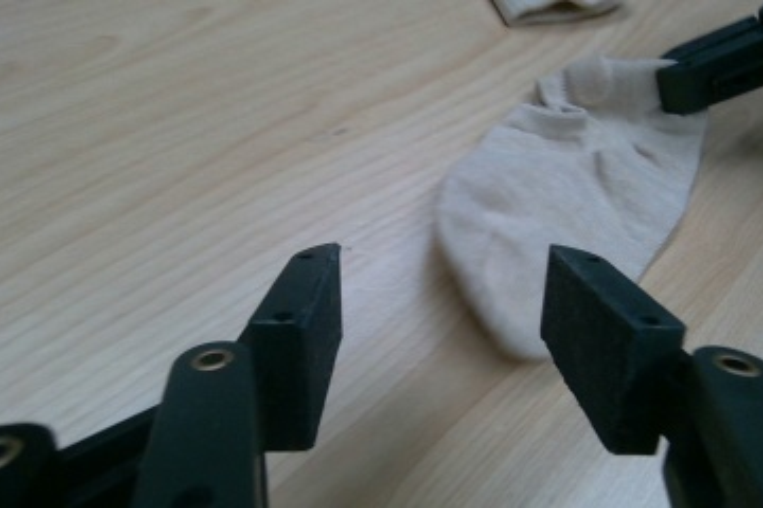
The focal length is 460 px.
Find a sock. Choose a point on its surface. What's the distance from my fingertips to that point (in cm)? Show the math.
Where the fingertips would meet: at (437, 284), depth ≈ 11.4 cm
Sock: at (575, 176), depth ≈ 19.3 cm
Forward = object depth - fingertip depth = 19.3 - 11.4 = 7.9 cm
Right of the fingertips ≈ 6.5 cm
Down from the fingertips ≈ -4.0 cm
Distance = √(forward² + right² + down²) = √(7.9² + 6.5² + (-4.0)²) = 11.0 cm
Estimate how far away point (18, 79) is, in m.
0.195
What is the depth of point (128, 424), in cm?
6.4
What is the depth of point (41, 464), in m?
0.052
